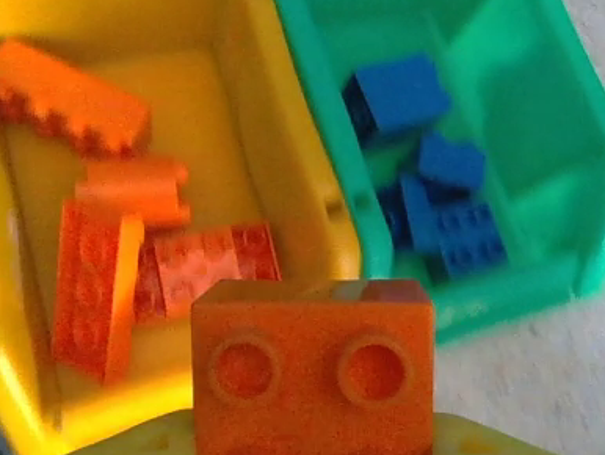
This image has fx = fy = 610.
If objects were handed over in order from the top of the image to the bottom, which of the blue brick at (395, 98) or the orange brick at (99, 240) would be handed over last?
The orange brick
Suppose someone pokes the orange brick at (99, 240) so it slides right in the picture; does it go toward the centre or away from the centre of the frame?
Toward the centre
To tow the blue brick at (395, 98) farther from the orange brick at (99, 240), which way should the robot drag it, right or left?
Right
In OpenGL-style texture coordinates with v = 0 at the bottom of the image, which has the smaller v, the orange brick at (99, 240) or the blue brick at (395, 98)?
The orange brick
